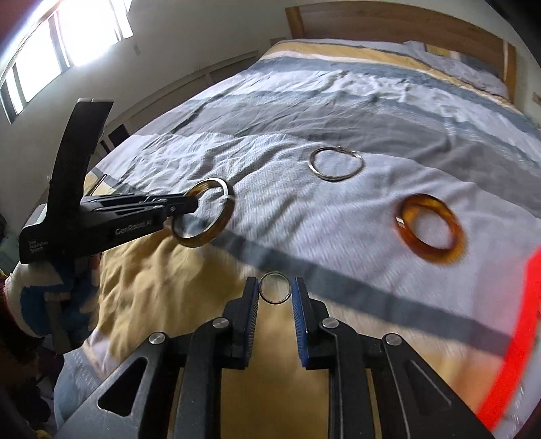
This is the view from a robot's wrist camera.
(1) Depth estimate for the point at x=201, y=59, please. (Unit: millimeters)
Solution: 1131mm.
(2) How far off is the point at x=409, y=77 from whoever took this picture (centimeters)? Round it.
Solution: 51cm.
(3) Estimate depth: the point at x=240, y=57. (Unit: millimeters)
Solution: 1391mm.
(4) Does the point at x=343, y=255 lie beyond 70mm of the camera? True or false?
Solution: True.
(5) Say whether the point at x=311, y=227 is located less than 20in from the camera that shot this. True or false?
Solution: True.
